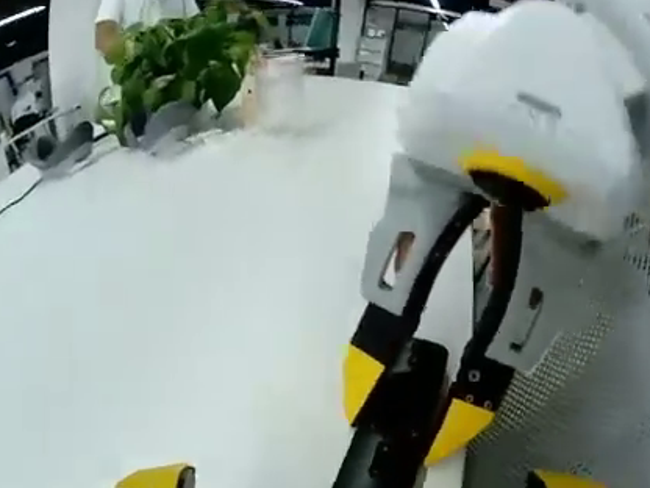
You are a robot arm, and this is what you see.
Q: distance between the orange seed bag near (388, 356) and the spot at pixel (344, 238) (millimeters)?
not in view

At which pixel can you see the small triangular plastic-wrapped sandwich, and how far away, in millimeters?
not in this picture

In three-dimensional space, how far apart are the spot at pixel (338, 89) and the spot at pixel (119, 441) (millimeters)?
~1099 mm

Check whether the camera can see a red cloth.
no

